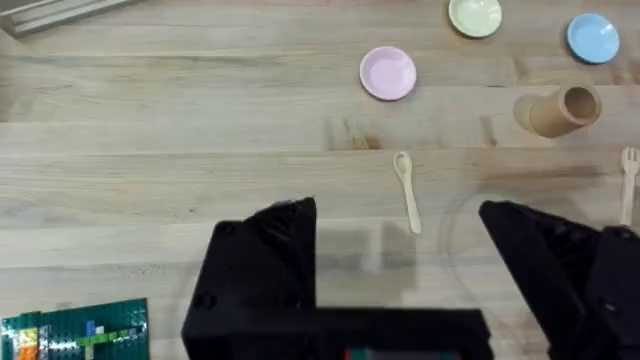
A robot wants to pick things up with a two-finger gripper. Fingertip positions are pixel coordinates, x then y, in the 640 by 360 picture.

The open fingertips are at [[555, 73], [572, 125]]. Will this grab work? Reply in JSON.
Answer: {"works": false, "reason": "finger_hits_object"}

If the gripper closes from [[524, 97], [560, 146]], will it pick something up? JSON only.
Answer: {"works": false, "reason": "slips"}

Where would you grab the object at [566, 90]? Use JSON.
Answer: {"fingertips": [[547, 86], [578, 137]]}

